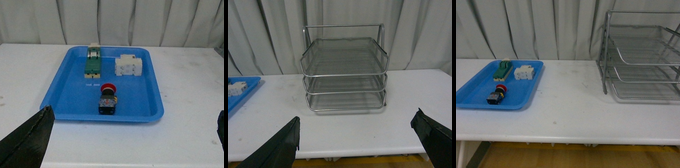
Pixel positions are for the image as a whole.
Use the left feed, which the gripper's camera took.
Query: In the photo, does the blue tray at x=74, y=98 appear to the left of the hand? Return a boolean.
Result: True
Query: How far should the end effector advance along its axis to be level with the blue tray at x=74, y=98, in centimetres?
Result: ~31.8 centimetres.
